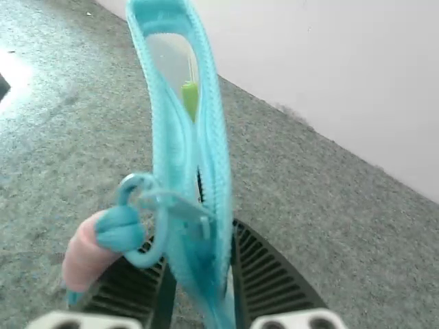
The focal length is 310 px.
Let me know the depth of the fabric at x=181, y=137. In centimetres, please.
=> It's 11.1cm away.
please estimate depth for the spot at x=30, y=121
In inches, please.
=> 12.2in or so.
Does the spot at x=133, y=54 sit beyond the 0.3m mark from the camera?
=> Yes.
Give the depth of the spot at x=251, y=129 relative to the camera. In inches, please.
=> I'd estimate 14.7in.
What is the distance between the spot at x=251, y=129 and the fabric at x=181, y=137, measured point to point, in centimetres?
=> I'd say 26.8cm.
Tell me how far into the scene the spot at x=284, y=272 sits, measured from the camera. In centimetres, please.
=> Somewhere near 9.5cm.
